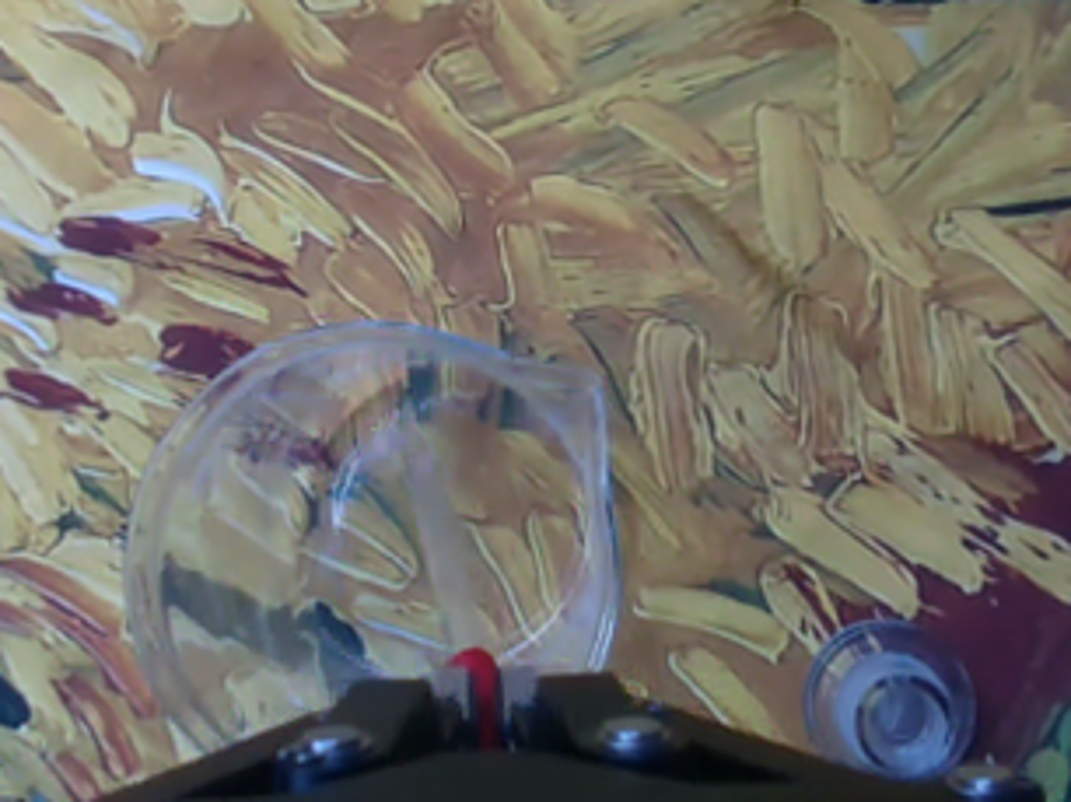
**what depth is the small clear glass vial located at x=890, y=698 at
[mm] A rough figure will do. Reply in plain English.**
The distance between the lens and the small clear glass vial located at x=890, y=698 is 362 mm.

